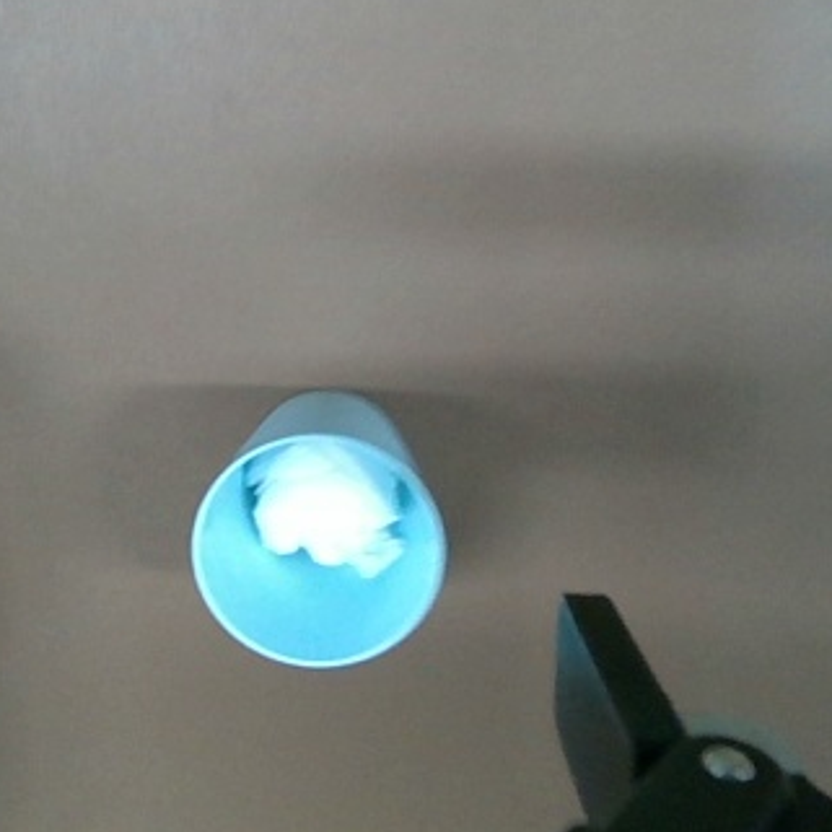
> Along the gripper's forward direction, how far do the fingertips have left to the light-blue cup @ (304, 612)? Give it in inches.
6.7 in
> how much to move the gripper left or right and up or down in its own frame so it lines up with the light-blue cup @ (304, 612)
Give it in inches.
right: 0.1 in, down: 2.7 in
